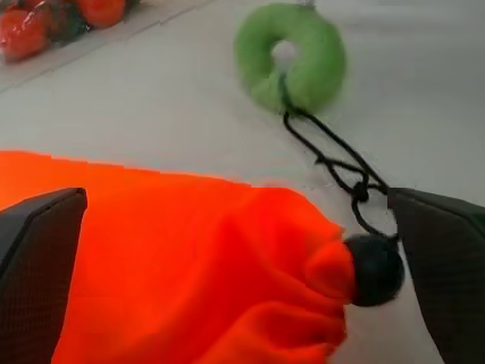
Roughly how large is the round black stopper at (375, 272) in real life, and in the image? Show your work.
True span ~ 1.5 cm
Opposite edges: (371, 235), (379, 305)
Span in the image = sqrt((379 - 371)**2 + (305 - 235)**2) = 70 px
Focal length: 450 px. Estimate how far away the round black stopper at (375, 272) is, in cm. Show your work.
Distance = focal length * true span / span in the image = 450 * 1.5 / 70 = 9.6 cm
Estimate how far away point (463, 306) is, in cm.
7.3
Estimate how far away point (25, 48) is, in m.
0.350
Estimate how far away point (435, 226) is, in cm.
8.3
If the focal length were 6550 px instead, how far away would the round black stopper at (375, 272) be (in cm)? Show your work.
Distance = focal length * true span / span in the image = 6550 * 1.5 / 70 = 140.4 cm
